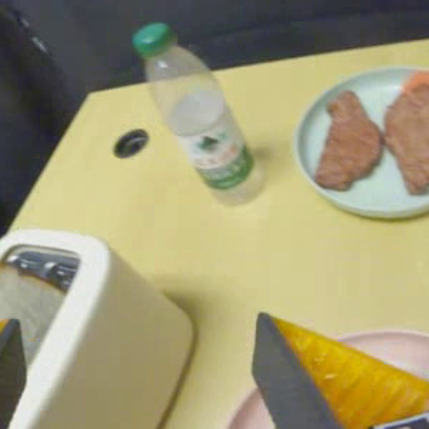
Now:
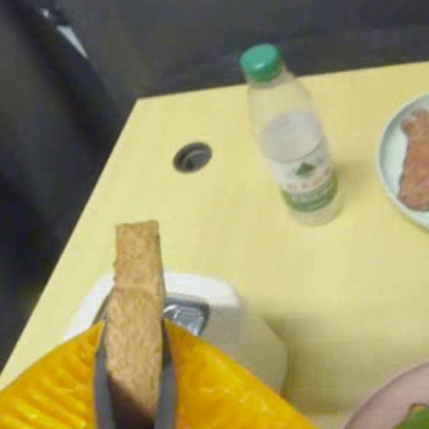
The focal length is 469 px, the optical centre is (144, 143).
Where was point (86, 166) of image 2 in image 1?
[38, 155]
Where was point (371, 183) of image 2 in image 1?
[289, 163]
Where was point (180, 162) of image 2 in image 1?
[120, 148]
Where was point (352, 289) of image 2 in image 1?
[261, 266]
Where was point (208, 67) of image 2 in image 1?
hidden
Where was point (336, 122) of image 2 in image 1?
[267, 107]
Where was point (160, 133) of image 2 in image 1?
[105, 123]
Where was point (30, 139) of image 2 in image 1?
out of view
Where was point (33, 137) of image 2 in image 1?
out of view
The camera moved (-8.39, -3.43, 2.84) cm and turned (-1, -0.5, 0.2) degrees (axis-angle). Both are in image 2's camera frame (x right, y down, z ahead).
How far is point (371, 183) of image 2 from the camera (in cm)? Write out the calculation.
In image 1: (289, 163)
Lens distortion: too large to triangulate
Estimated depth ≈ 49.0 cm
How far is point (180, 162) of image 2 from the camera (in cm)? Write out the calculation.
In image 1: (120, 148)
Lens distortion: small
Corrected for the turn = (120, 148) rotated by (1, 0.5, -0.2) degrees = (124, 140)
Parallax in x = 124 − 180 = -56 px
Pixels from centre = 124 − 144 = -20 px
Depth = (focal length × move right − pixels from centre × move ahead) ÷ parallax = (469 × (-8.39) − (-20) × 2.84) ÷ (-56) = (-3934.91 − (-56.8)) ÷ (-56) = -3878.11 ÷ (-56) = 69.3 cm
